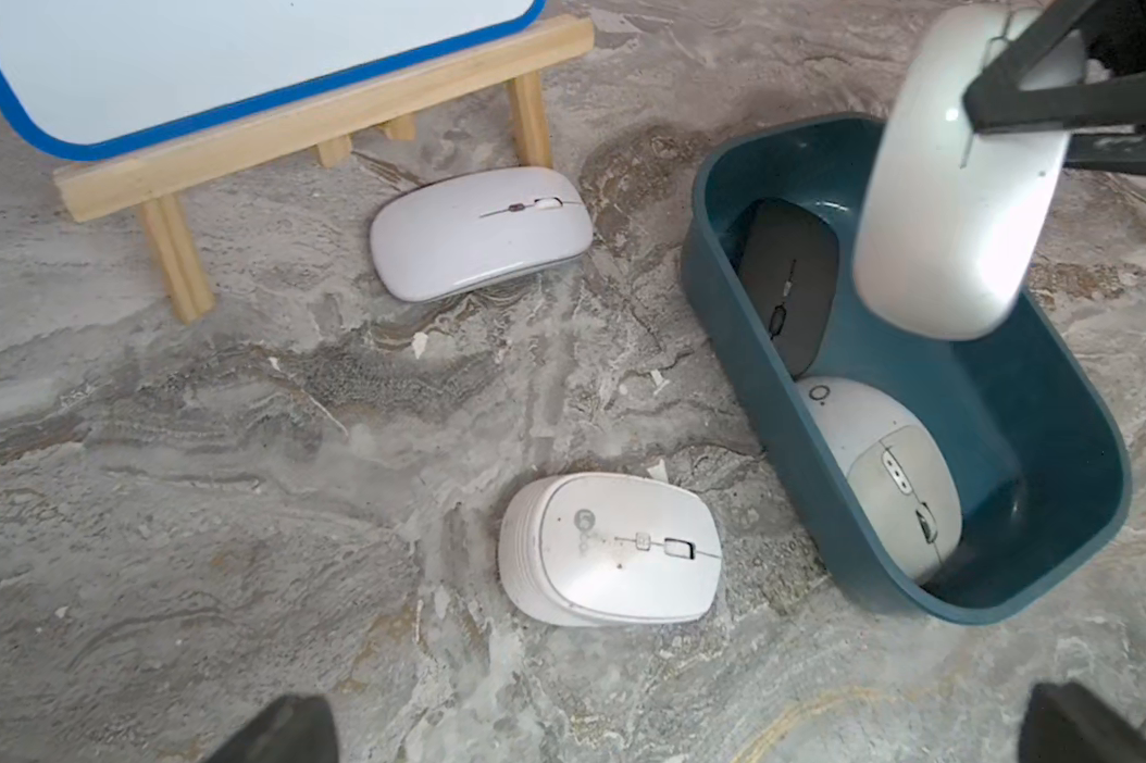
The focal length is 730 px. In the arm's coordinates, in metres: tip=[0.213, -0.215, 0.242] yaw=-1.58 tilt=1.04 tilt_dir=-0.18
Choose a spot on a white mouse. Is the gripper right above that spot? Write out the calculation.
White mouse: pixel (888, 459)
Spot straight below the gripper: (517, 753)
Error right in the image ≈ 0.158 m
Error up in the image ≈ 0.112 m
Image right, in the arm's axes = (cos(yaw), sin(yaw)) = (cos(-1.58), sin(-1.58)) = (-0.009, -1.000)
Image up, in the arm's axes = (-sin(yaw), cos(yaw)) = (1.000, -0.009)
Move = error right × image right + error up × image up = 0.158 × (-0.009, -1.000) + 0.112 × (1.000, -0.009) = (0.111, -0.159) m
Goal = tip + move = (0.213, -0.215) + (0.111, -0.159) = (0.324, -0.374) m
Distance to move = √(0.111² + (-0.159)²) = 0.194 m
Lined up (within 0.02 m)? 0.194 ≥ 0.02, so no
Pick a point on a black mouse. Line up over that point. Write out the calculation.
Black mouse: pixel (795, 250)
Spot straight below the gripper: (517, 753)
Error right in the image ≈ 0.126 m
Error up in the image ≈ 0.227 m
Image right, in the arm's axes = (cos(yaw), sin(yaw)) = (cos(-1.58), sin(-1.58)) = (-0.009, -1.000)
Image up, in the arm's axes = (-sin(yaw), cos(yaw)) = (1.000, -0.009)
Move = error right × image right + error up × image up = 0.126 × (-0.009, -1.000) + 0.227 × (1.000, -0.009) = (0.226, -0.128) m
Goal = tip + move = (0.213, -0.215) + (0.226, -0.128) = (0.439, -0.343) m
Distance to move = √(0.226² + (-0.128)²) = 0.260 m
Lined up to begin with (within 0.02 m)? 0.260 ≥ 0.02, so no
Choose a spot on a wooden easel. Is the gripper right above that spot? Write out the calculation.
Wooden easel: pixel (142, 183)
Spot straight below the gripper: (517, 753)
Error right in the image ≈ -0.156 m
Error up in the image ≈ 0.162 m
Image right, in the arm's axes = (cos(yaw), sin(yaw)) = (cos(-1.58), sin(-1.58)) = (-0.009, -1.000)
Image up, in the arm's axes = (-sin(yaw), cos(yaw)) = (1.000, -0.009)
Move = error right × image right + error up × image up = -0.156 × (-0.009, -1.000) + 0.162 × (1.000, -0.009) = (0.163, 0.155) m
Goal = tip + move = (0.213, -0.215) + (0.163, 0.155) = (0.376, -0.060) m
Distance to move = √(0.163² + 0.155²) = 0.225 m
Lined up (within 0.02 m)? 0.225 ≥ 0.02, so no
